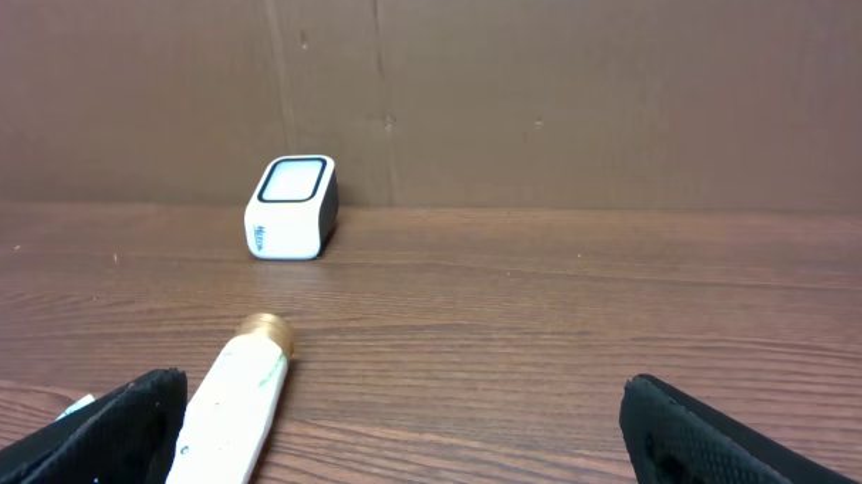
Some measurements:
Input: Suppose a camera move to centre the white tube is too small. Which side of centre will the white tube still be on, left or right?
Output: left
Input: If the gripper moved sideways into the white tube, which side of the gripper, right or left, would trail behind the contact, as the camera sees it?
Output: right
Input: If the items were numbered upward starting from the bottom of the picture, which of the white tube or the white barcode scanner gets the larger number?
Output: the white barcode scanner
